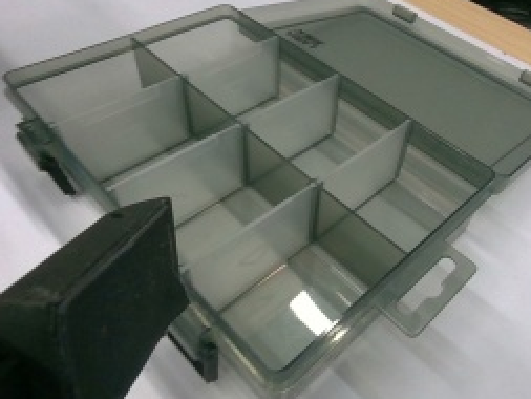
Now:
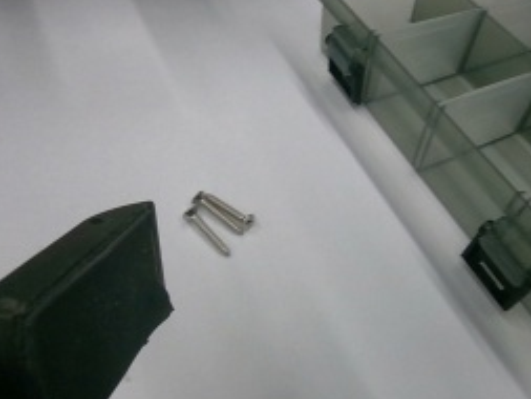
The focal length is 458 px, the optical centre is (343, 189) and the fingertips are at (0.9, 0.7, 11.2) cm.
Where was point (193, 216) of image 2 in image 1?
out of view
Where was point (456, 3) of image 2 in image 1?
[163, 72]
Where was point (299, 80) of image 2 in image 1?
[10, 181]
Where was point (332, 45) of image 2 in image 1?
[21, 143]
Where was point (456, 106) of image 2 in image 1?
[134, 184]
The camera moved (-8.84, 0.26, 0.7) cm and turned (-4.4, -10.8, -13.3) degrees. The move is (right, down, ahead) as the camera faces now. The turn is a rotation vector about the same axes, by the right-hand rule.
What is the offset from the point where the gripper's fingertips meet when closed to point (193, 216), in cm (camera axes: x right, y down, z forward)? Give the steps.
In image 1: out of view, so can't triangulate
Depth by eye ≈ 18.2 cm
Right of the camera = (x - centre x) * depth / focal length = (193 - 343) * 18.2 / 458 = -6.0 cm
Down from the camera = (y - centre y) * depth / focal length = (216 - 189) * 18.2 / 458 = 1.1 cm
From the fingertips = (right, down, depth) - fingertips = (-6.0, 1.1, 18.2) - (0.9, 0.7, 11.2) = (-6.9, 0.4, 7.0) cm
Between the fingers? no
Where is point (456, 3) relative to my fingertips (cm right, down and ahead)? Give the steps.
In image 1: (163, 72)
Lens distortion: small
Corrected for the turn = (163, 72) rotated by (4.4, 10.8, 13.3) degrees = (287, 13)
Shift in x = 287 - 456 = -169 px
Pixels from centre = 287 - 343 = -56 px
Depth = (focal length * move right - pixels from centre * move ahead) / shift = (458 * (-8.84) - (-56) * 0.7) / (-169) = (-4048.72 - (-39.2)) / (-169) = -4009.52 / (-169) = 23.7 cm
Right of the camera = (x - centre x) * depth / focal length = (456 - 343) * 23.7 / 458 = 5.8 cm
Down from the camera = (y - centre y) * depth / focal length = (3 - 189) * 23.7 / 458 = -9.6 cm
From the fingertips = (right, down, depth) - fingertips = (5.8, -9.6, 23.7) - (0.9, 0.7, 11.2) = (4.9, -10.3, 12.5) cm
Between the fingers? no
